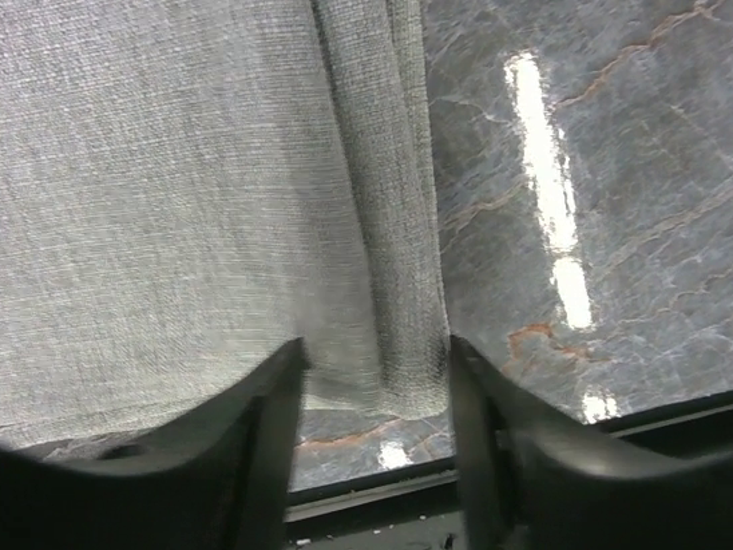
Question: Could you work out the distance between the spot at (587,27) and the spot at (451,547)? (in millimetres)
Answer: 180 millimetres.

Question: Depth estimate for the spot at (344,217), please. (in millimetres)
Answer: 145 millimetres.

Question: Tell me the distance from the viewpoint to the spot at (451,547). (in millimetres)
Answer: 195 millimetres.

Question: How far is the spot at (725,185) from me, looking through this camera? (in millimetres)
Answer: 143 millimetres.

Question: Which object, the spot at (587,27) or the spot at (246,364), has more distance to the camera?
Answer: The spot at (246,364).

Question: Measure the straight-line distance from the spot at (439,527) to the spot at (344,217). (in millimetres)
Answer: 124 millimetres.

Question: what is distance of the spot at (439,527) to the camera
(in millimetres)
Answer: 192 millimetres.

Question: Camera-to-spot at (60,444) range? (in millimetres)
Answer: 189 millimetres.

